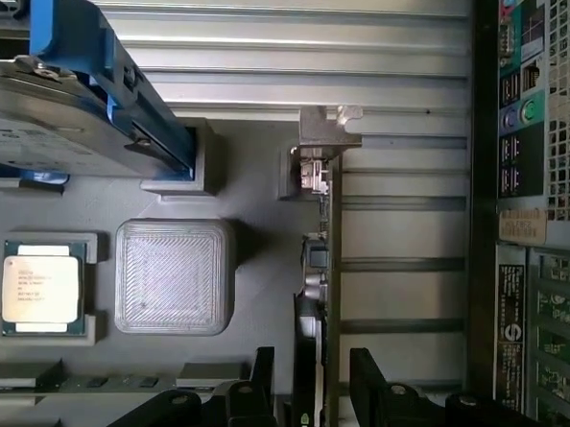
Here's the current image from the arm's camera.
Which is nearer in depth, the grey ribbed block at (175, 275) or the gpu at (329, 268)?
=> The grey ribbed block
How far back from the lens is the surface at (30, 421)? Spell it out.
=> Twenty-two centimetres
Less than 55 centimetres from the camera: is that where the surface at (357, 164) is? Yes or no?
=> Yes
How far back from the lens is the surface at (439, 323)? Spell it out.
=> Twenty-four centimetres
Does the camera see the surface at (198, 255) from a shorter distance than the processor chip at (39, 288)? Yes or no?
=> Yes
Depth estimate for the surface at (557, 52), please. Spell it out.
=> Eighteen centimetres
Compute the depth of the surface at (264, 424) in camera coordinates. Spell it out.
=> Eight centimetres
